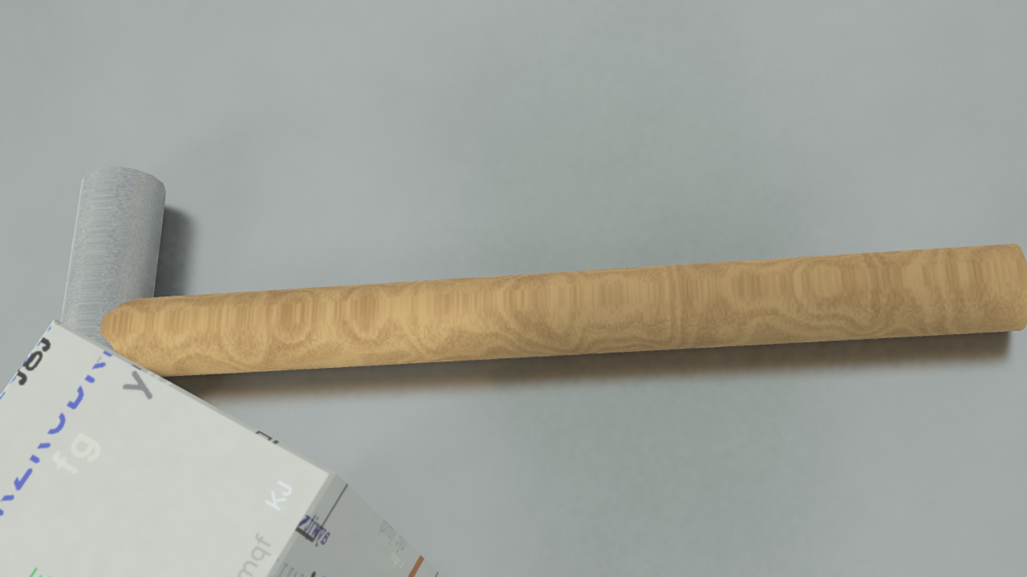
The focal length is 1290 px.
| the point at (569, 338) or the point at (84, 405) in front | point at (84, 405) |
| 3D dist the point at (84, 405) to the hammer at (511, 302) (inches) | 6.3 |
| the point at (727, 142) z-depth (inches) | 16.3 |
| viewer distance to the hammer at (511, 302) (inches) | 14.8 |
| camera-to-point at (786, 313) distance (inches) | 14.3 |
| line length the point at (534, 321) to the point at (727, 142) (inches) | 3.7 |
